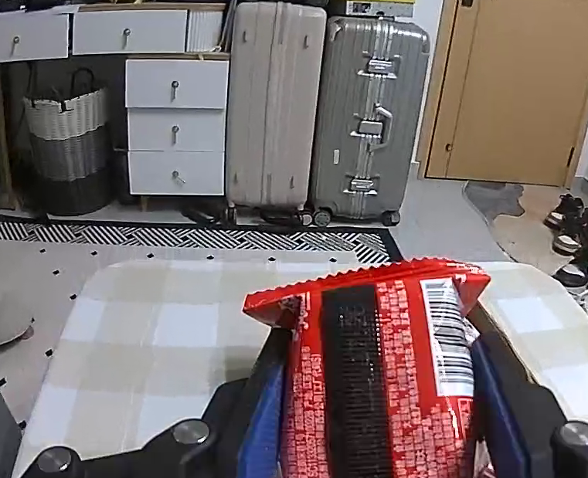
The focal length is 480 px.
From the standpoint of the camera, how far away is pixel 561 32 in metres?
2.102

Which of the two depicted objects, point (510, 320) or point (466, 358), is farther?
point (510, 320)

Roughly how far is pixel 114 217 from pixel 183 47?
0.722 m

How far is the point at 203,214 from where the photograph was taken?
193.3cm

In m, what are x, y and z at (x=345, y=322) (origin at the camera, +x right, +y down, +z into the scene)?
(0.012, 0.019, 0.109)

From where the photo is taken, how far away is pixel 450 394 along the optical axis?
0.300 ft

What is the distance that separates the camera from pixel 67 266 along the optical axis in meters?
1.581

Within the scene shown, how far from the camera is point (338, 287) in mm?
117

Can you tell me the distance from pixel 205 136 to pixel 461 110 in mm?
1323

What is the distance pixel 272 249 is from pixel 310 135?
0.455 m

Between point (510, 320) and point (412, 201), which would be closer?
point (510, 320)

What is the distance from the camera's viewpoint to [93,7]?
4.787 ft

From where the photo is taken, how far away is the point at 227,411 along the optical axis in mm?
89

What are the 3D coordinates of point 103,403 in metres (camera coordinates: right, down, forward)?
(-0.225, 0.185, 0.498)

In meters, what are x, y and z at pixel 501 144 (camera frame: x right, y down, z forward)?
(1.114, -0.518, 2.405)

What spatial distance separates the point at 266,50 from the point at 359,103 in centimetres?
40.0

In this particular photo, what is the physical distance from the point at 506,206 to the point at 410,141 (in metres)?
0.734

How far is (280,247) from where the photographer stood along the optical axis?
5.855ft

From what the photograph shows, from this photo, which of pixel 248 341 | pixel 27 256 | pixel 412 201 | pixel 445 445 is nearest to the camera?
pixel 445 445

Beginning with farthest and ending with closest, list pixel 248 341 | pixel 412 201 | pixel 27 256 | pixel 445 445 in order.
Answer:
pixel 412 201
pixel 27 256
pixel 248 341
pixel 445 445

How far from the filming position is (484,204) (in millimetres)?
2222

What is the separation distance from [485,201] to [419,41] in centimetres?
96.6

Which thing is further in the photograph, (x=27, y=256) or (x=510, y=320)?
(x=27, y=256)
